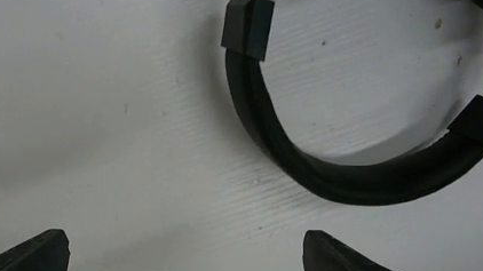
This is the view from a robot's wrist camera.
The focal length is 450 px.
Input: Which side of centre would the headband at (342, 177) appear on in a copy of this photo wrongly mirrored left-to-right twice, right or left?
Output: Right.
Input: Suppose the headphones at (366, 185) was the goal and the gripper had been traveling to the right as the camera sees it. Has it stopped short or overshot?
Output: Stopped short.
